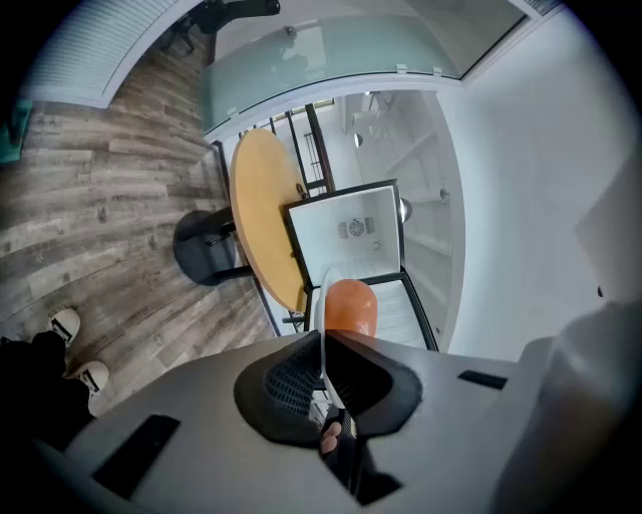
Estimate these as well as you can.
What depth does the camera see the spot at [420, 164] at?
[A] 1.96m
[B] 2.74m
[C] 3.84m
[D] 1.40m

[B]

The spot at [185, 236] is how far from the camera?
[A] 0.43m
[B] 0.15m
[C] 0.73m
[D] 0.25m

[C]

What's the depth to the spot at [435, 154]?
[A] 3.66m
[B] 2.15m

[B]

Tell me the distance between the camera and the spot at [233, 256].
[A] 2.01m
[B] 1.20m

[B]

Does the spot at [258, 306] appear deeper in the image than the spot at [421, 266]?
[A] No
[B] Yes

[A]

